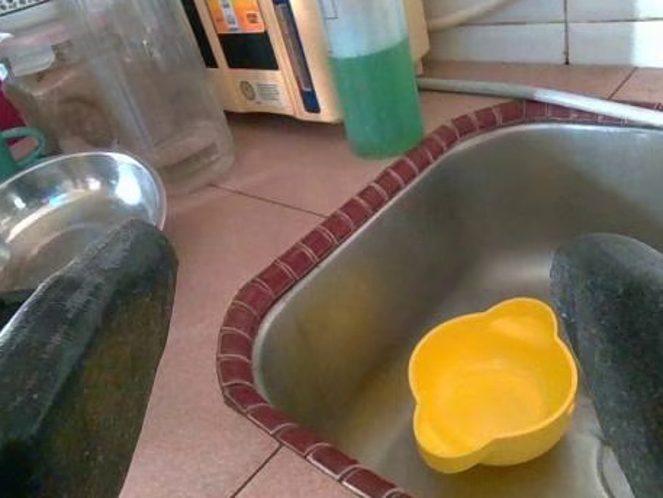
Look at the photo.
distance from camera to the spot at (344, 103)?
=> 16.8 inches.
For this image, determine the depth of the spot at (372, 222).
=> 15.8 inches.
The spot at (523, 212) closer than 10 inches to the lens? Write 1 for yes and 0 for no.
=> 0
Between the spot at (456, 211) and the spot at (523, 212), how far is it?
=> 2.3 inches.
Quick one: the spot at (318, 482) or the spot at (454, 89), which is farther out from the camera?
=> The spot at (454, 89).
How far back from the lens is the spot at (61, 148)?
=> 18.7 inches.
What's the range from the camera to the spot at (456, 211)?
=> 18.4 inches.
